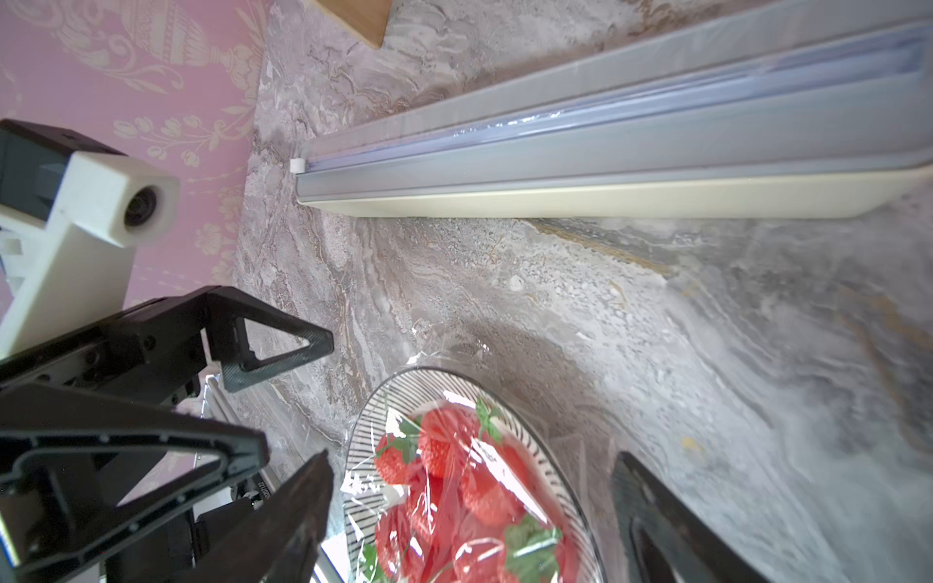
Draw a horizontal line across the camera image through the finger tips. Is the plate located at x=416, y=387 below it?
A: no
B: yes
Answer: A
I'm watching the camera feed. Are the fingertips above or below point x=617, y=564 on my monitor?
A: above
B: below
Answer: A
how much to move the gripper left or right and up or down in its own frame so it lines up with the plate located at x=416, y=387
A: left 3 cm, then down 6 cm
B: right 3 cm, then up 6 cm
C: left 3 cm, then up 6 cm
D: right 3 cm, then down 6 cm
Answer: A
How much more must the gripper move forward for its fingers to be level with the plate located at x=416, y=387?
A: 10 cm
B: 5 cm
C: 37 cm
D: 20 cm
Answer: A
